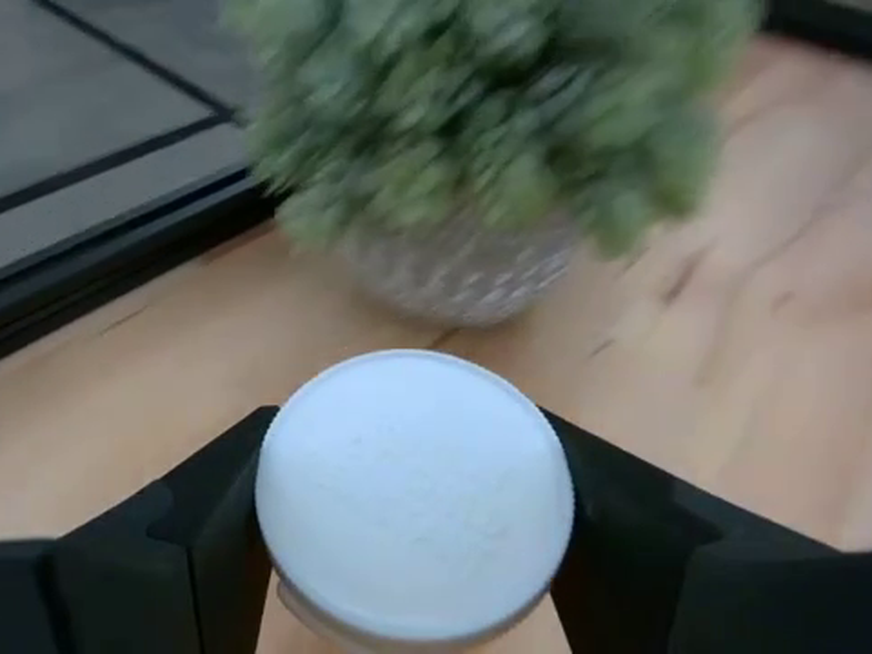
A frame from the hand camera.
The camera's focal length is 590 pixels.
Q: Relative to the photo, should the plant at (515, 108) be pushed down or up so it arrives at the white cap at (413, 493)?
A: down
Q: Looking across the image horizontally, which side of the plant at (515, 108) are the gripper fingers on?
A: left
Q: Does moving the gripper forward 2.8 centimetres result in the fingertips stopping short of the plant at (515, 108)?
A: Yes.
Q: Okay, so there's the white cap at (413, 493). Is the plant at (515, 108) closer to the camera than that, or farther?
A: farther
